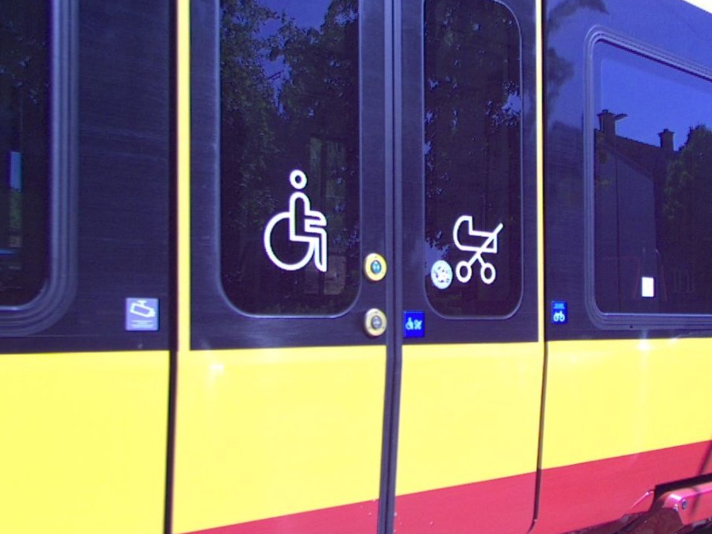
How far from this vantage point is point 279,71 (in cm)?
256

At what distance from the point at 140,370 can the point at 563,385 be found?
1.73m

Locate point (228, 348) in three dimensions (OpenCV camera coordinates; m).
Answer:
(-0.37, 0.23, 2.34)

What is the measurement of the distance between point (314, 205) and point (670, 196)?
191cm

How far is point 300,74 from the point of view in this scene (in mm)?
2517

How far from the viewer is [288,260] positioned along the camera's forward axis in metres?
2.48

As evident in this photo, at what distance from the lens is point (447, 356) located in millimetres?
2799

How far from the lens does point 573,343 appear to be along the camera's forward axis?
3194mm

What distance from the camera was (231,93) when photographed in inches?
87.4

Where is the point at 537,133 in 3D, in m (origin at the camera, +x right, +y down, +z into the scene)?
(1.48, -1.04, 6.36)

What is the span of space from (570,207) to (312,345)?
4.56 meters

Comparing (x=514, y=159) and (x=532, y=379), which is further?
(x=514, y=159)

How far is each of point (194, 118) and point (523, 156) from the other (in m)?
4.54

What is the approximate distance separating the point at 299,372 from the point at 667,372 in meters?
1.98

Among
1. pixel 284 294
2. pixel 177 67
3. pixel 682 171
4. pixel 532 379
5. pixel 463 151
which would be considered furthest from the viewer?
pixel 463 151

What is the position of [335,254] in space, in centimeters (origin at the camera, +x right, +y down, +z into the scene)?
(-6, -4, 256)

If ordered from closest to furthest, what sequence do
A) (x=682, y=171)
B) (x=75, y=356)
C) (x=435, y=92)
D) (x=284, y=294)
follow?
(x=75, y=356) < (x=284, y=294) < (x=435, y=92) < (x=682, y=171)

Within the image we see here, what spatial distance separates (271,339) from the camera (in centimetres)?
236

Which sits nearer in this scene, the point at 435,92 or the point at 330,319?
the point at 330,319

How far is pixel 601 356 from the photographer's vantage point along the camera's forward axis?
327 centimetres

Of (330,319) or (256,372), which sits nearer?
(256,372)

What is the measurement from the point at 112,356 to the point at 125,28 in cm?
83

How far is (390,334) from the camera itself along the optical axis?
2.64m
